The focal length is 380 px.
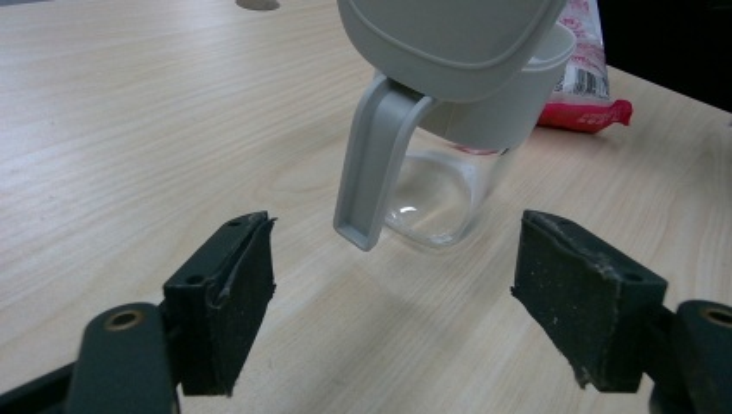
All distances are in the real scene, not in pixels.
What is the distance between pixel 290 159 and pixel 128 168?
0.304 feet

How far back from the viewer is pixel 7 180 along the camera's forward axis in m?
0.194

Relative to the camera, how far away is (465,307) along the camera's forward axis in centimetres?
18.2

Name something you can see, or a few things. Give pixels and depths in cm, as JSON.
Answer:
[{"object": "lid", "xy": [449, 35], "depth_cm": 11.1}, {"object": "grey clasp", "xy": [373, 168], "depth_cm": 14.3}]

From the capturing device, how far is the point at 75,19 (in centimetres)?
33.3

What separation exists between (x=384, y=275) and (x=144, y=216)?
0.126 metres

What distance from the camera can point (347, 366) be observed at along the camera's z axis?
0.503 ft

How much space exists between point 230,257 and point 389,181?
78 mm

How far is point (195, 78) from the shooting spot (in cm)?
29.3

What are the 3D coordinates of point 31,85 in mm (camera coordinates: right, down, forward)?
(-228, -83, 254)

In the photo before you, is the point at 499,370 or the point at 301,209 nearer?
the point at 499,370

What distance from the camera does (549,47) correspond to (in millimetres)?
166

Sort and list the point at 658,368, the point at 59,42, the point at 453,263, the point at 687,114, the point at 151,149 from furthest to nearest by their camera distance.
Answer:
the point at 687,114 > the point at 59,42 > the point at 151,149 > the point at 453,263 > the point at 658,368

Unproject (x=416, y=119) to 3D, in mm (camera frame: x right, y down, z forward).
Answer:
(17, -30, 129)

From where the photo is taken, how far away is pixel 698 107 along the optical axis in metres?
0.402

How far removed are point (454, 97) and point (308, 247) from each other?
0.108 meters

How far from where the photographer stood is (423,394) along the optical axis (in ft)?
0.492

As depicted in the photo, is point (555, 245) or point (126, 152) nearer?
point (555, 245)
